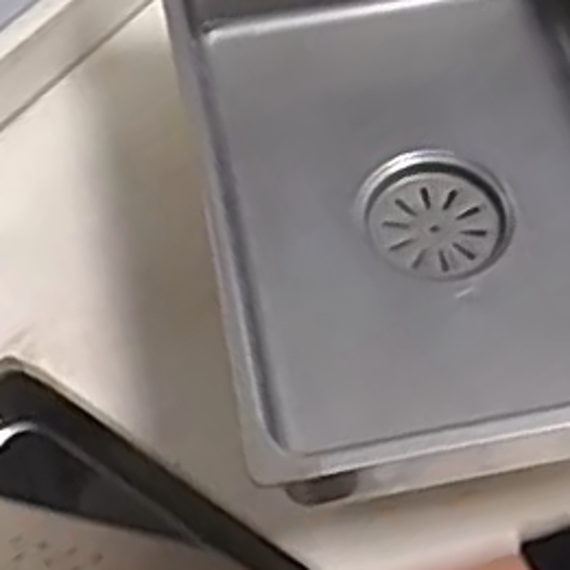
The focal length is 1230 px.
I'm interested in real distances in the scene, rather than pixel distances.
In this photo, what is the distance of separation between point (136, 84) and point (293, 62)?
0.133 meters

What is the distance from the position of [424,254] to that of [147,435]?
18.4cm

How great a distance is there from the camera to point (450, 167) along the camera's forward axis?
0.696 metres

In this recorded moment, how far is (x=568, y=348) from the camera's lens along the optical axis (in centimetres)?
66.7

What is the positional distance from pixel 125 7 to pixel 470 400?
0.346 m

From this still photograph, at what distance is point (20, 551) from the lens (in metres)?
0.536

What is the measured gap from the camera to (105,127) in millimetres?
820

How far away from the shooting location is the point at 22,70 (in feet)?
2.579

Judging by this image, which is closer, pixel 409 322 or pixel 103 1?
pixel 409 322

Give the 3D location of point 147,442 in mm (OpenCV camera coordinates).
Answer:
(-76, 87, 685)

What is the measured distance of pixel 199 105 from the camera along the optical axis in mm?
628

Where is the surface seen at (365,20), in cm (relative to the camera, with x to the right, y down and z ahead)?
(4.9, -15.8, 74.0)

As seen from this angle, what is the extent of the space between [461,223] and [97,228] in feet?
0.747

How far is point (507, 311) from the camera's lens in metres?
0.692

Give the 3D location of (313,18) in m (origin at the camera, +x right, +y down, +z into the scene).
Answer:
(0.017, -0.160, 0.743)

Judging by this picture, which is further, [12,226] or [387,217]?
[12,226]

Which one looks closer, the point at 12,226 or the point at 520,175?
the point at 520,175

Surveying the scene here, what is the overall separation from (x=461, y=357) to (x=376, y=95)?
16.5cm

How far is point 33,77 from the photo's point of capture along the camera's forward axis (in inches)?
31.33

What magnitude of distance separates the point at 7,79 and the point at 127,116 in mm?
84

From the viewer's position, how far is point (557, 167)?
0.701 metres
